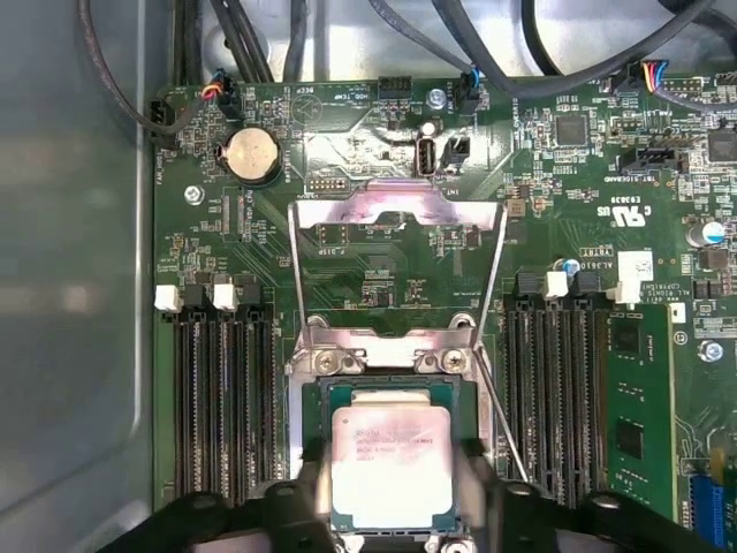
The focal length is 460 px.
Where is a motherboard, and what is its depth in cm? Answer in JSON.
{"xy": [610, 172], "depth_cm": 17.4}
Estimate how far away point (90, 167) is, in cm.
14.2
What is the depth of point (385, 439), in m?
0.158
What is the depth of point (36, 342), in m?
0.118
